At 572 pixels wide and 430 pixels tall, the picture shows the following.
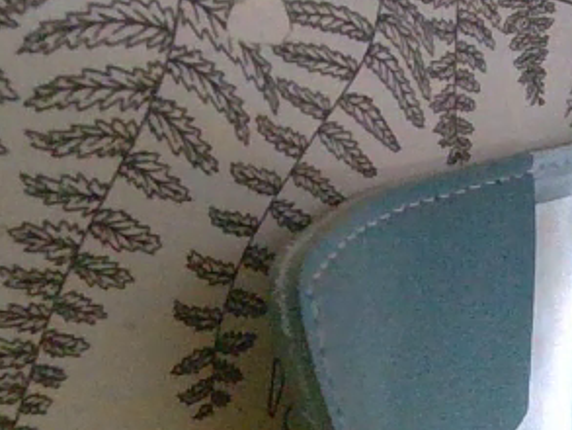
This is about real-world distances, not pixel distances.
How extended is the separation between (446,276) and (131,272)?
1.65 inches

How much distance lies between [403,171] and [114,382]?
43 millimetres

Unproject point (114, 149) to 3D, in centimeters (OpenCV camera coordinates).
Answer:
(-1.6, -0.6, 7.1)

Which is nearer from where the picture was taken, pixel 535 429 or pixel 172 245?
pixel 172 245

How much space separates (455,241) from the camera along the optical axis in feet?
0.320

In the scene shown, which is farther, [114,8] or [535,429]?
[535,429]

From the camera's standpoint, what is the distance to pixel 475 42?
0.098 m

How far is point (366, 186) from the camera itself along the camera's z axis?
0.092 metres

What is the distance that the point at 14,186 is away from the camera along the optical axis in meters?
0.067

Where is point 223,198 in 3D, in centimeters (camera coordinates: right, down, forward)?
(-0.6, -0.2, 8.0)

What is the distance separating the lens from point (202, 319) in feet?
0.267

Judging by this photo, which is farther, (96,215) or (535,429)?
(535,429)

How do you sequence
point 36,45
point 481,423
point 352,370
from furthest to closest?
point 481,423 > point 352,370 > point 36,45

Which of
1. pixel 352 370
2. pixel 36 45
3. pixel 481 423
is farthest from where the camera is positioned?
pixel 481 423

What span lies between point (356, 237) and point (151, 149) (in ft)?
0.084

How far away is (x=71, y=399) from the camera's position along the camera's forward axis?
0.074 metres

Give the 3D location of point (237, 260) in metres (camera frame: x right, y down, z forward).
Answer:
(-0.005, 0.005, 0.082)

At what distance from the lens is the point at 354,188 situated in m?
0.091

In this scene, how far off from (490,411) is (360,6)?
61 millimetres

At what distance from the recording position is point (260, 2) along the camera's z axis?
0.078 meters

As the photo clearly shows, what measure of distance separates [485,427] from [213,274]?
5.2cm

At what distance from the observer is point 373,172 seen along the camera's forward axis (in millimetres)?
92

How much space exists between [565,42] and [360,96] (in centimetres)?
4.1
